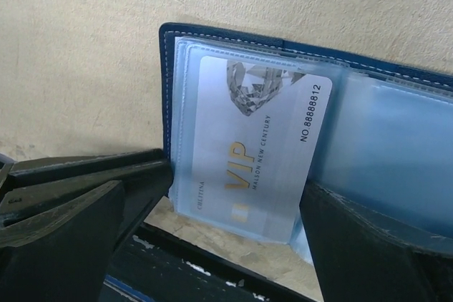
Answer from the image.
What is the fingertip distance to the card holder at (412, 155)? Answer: About 0.086m.
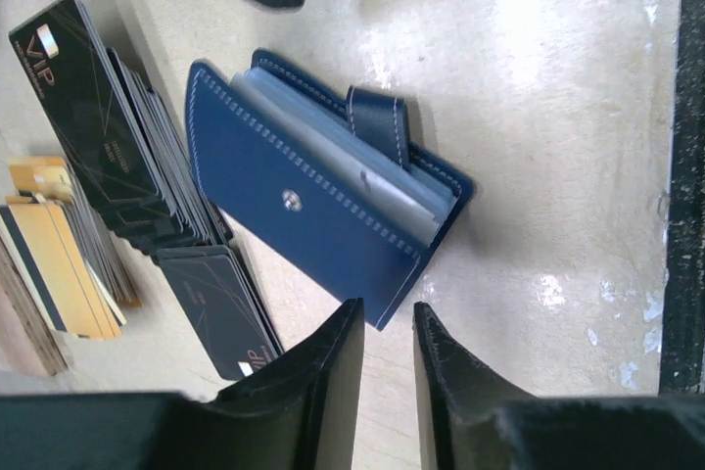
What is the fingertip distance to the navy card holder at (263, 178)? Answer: About 0.064m.
